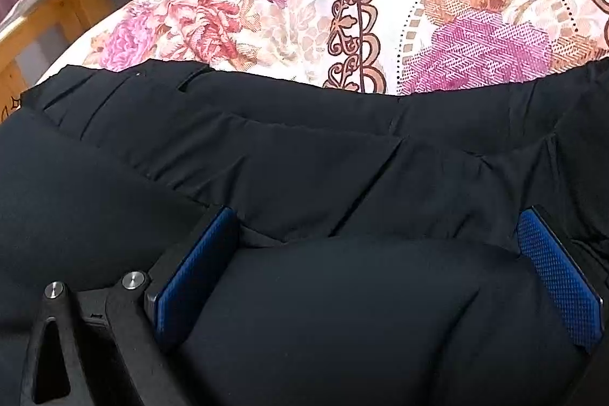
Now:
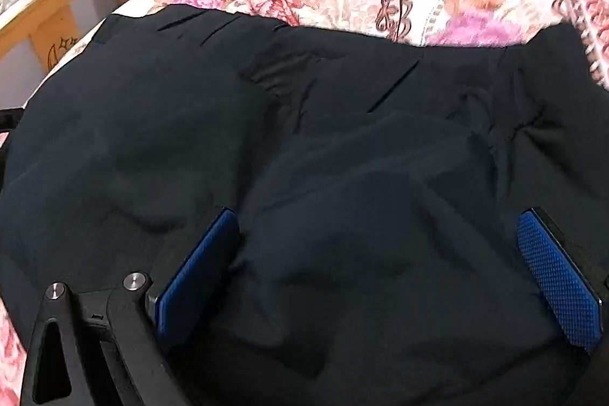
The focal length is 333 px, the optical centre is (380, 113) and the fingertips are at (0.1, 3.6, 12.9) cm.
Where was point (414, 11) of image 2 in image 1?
[382, 22]
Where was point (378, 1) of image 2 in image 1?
[329, 10]
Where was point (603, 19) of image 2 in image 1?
out of view
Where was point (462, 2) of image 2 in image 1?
[450, 0]
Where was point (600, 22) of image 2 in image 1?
out of view
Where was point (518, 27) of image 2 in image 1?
[543, 35]
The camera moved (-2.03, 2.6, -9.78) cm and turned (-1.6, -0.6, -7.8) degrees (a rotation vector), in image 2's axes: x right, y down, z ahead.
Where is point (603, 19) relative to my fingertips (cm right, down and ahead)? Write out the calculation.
In image 1: out of view, so can't triangulate
Depth ≈ 20.6 cm
Right of the camera ≈ 17.3 cm
Down from the camera ≈ -7.3 cm
Offset = (right, down, depth) - fingertips = (17.3, -7.3, 20.6) - (0.1, 3.6, 12.9) = (17.2, -10.9, 7.7) cm
Between the fingers? no
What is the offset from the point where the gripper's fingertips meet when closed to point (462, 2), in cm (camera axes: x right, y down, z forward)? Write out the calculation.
In image 1: (450, 0)
Lens distortion: too large to triangulate
Depth ≈ 27.6 cm
Right of the camera ≈ 7.3 cm
Down from the camera ≈ -9.9 cm
Offset = (right, down, depth) - fingertips = (7.3, -9.9, 27.6) - (0.1, 3.6, 12.9) = (7.2, -13.5, 14.7) cm
Between the fingers? no
